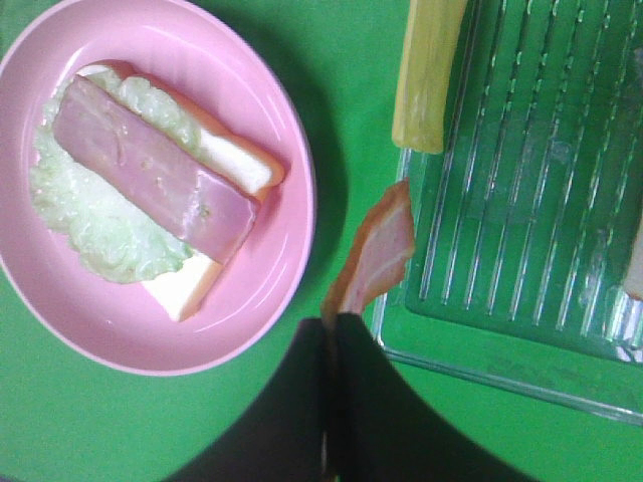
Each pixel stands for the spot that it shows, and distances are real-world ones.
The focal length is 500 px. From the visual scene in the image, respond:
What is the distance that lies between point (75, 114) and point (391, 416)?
0.257 m

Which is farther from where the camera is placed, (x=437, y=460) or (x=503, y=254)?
(x=503, y=254)

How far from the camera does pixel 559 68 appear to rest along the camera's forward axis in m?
0.228

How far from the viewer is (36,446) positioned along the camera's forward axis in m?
0.362

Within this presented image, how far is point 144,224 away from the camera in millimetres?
274

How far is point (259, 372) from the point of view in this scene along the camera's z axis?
299mm

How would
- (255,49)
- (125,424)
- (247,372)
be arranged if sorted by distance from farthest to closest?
(125,424) > (247,372) > (255,49)

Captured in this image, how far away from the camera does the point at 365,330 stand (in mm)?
107

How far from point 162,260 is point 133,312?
55mm

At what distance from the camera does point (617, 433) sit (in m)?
0.245

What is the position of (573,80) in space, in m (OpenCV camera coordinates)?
(0.113, -0.064, 0.227)

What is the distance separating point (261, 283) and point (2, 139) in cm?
17.7

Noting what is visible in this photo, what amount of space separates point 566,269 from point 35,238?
0.302 m

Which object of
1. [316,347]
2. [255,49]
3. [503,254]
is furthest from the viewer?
[255,49]

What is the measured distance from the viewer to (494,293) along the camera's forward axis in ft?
0.826

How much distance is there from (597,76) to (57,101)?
273 millimetres

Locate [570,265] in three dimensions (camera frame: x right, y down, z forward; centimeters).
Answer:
(11.7, 2.0, 23.9)

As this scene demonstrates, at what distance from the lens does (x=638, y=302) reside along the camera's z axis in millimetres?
234

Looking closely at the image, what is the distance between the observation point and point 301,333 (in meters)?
0.107

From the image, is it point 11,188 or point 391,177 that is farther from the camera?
point 11,188

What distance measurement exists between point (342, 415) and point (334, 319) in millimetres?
24

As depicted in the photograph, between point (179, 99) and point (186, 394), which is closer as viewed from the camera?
point (179, 99)

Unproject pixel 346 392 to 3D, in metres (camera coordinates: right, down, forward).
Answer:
(0.004, 0.030, 0.089)
